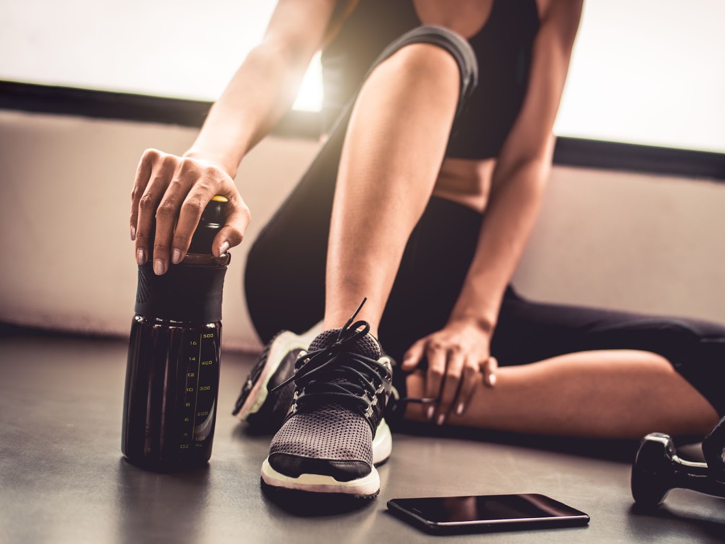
Confirm or deny: the water bottle is wider than 2 inches. Write 1 for yes and 0 for no.
1

how long the water bottle is? Answer in inches.
~8.4 inches

will need to grip the sneaker at (334, 417), how wide is it
Answer in inches.
~3.9 inches

Report the longest visible dimension of the black rubber grip. Answer in inches.
~2.6 inches

Give me the direct distance from the water bottle at (177, 356) to the black rubber grip at (181, 292). Answer in inches.
~1.9 inches

